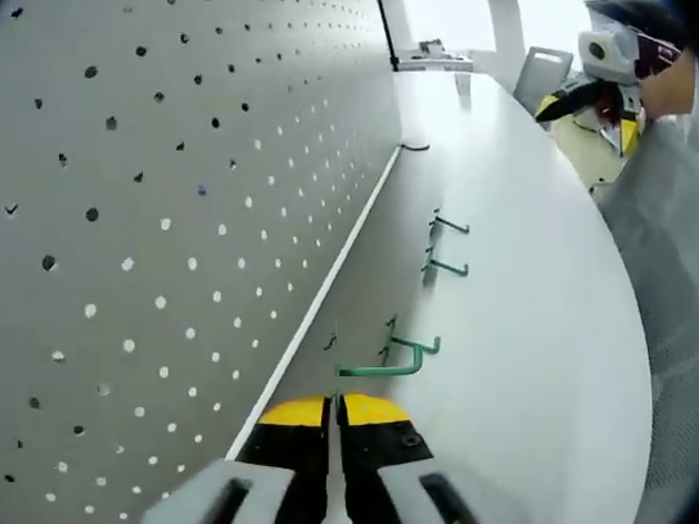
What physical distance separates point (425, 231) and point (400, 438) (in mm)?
258

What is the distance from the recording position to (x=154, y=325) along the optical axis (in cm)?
9.9

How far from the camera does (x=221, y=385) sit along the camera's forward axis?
143 millimetres

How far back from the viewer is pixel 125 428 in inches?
3.04

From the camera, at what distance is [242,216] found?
5.79 inches

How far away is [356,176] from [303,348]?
0.195 m

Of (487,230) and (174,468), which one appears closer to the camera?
(174,468)

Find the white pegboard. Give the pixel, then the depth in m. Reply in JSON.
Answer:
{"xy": [147, 212], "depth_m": 0.090}

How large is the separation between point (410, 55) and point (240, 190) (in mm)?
4078

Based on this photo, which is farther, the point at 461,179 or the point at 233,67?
the point at 461,179

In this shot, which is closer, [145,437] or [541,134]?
[145,437]

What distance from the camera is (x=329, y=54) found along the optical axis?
203 millimetres

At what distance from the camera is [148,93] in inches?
2.93

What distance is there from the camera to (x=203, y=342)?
129 millimetres

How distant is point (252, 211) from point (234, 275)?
40 mm

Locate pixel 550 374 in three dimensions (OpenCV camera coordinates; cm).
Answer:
(16.3, 8.7, 15.9)

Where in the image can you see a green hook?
(383, 371)

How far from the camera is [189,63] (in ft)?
0.287

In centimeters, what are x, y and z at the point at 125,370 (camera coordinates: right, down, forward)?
(-9.8, 4.8, 8.2)
